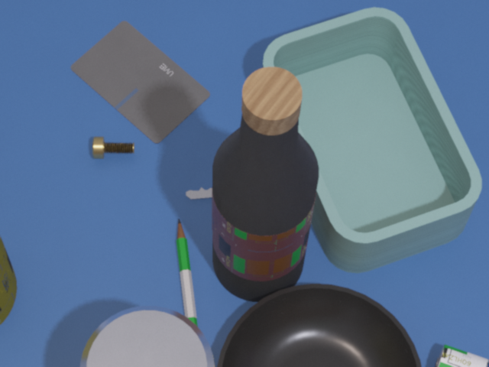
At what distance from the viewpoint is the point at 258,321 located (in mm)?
842

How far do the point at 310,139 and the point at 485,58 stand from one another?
0.141m

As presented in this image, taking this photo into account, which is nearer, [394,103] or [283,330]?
[283,330]

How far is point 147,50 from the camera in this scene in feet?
3.082

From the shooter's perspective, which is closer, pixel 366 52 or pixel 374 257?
pixel 374 257

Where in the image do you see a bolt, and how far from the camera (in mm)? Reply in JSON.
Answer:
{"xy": [109, 147], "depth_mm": 898}

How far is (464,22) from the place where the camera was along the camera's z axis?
95.5cm

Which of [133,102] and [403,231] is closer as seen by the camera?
[403,231]

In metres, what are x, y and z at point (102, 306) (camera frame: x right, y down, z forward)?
(-0.092, 0.079, 0.863)

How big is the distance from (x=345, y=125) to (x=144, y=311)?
0.781 ft

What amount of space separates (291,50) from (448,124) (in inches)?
4.59

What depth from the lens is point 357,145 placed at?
91.0cm

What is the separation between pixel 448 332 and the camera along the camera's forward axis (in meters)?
0.861

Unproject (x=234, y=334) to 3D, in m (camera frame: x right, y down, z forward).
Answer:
(-0.006, 0.093, 0.830)

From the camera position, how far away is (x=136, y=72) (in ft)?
3.059

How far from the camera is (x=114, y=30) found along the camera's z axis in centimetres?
94.5

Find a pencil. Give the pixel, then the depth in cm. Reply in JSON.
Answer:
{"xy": [186, 275], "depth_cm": 86.6}

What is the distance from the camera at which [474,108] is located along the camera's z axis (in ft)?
3.042

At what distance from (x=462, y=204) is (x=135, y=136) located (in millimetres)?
227
